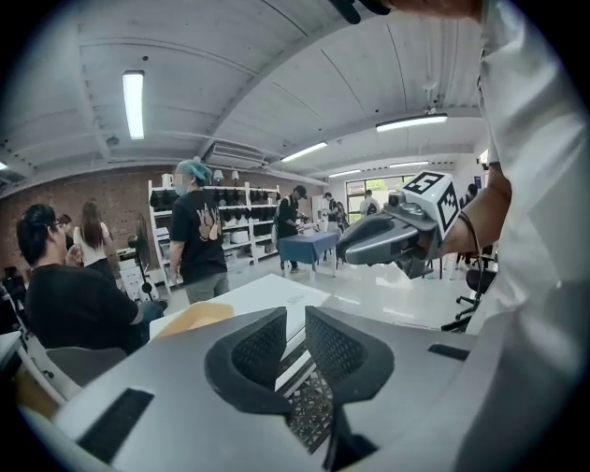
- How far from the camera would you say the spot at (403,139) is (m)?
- 2.667 m.
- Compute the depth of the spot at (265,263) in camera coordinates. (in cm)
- 352.4 cm.
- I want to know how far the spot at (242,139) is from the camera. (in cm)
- 270.5 cm.
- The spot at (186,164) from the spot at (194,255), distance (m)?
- 0.601 m.
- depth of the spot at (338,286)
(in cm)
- 220.5 cm.
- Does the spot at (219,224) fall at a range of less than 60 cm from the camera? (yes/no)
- No.
